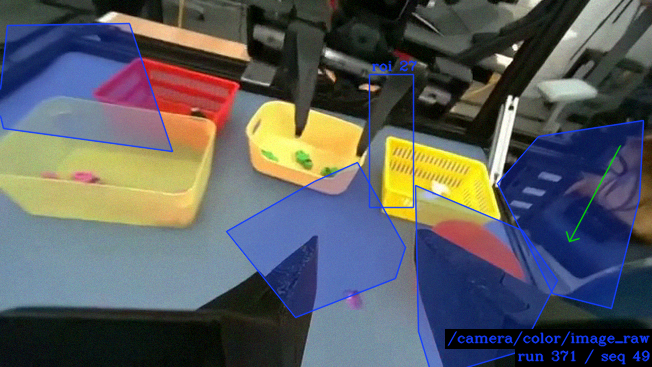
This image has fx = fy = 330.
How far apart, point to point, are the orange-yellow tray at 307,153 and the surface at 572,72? approximately 309.6 cm
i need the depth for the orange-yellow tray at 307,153 approximately 48.9 cm
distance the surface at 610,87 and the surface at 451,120 approximately 256.4 cm
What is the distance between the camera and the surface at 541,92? approximately 115.0 cm
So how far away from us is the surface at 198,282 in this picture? approximately 32.7 cm
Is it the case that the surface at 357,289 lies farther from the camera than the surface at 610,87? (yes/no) no
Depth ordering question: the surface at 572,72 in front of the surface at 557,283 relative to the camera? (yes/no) no
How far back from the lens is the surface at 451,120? approximately 63.3 cm
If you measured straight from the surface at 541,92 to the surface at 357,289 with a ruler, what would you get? approximately 115.6 cm
